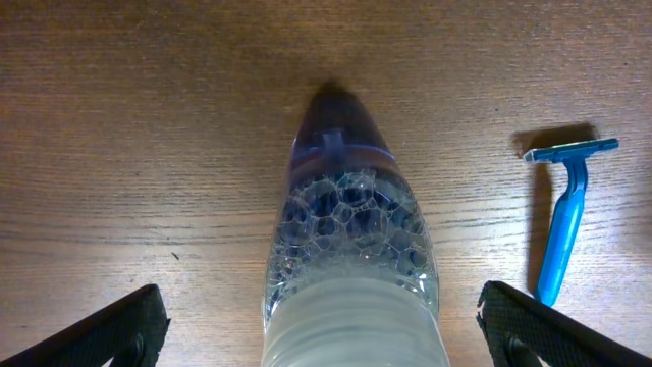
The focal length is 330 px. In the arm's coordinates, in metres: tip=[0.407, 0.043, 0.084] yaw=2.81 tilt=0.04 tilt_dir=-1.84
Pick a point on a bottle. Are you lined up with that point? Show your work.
Bottle: at (374, 253)
Going straight down, the gripper lands at: (326, 175)
Offset right in the picture ≈ 0.012 m
Offset up in the picture ≈ 0.023 m (as if seen from straight overhead; perspective puts the point's pixel below the landing spot)
Picture right, in the arm's axes = (cos(yaw), sin(yaw)) = (cos(2.81), sin(2.81)) = (-0.946, 0.326)
Picture up, in the arm's axes = (-sin(yaw), cos(yaw)) = (-0.326, -0.946)
Move = offset right × picture right + offset up × picture up = 0.012 × (-0.946, 0.326) + 0.023 × (-0.326, -0.946) = (-0.019, -0.018) m
New position = tip + move = (0.407, 0.043) + (-0.019, -0.018) = (0.388, 0.025) m
Distance to move = √((-0.019)² + (-0.018)²) = 0.026 m
Lined up (within 0.02 m)? 0.026 ≥ 0.02, so no
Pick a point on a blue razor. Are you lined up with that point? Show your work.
Blue razor: at (568, 153)
Going straight down, the gripper lands at: (326, 175)
Offset right in the picture ≈ 0.124 m
Offset up in the picture ≈ 0.017 m
Picture right, in the arm's axes = (cos(yaw), sin(yaw)) = (cos(2.81), sin(2.81)) = (-0.946, 0.326)
Picture up, in the arm's axes = (-sin(yaw), cos(yaw)) = (-0.326, -0.946)
Move = offset right × picture right + offset up × picture up = 0.124 × (-0.946, 0.326) + 0.017 × (-0.326, -0.946) = (-0.123, 0.024) m
New position = tip + move = (0.407, 0.043) + (-0.123, 0.024) = (0.284, 0.067) m
Distance to move = √((-0.123)² + 0.024²) = 0.125 m
Lined up (within 0.02 m)? 0.125 ≥ 0.02, so no
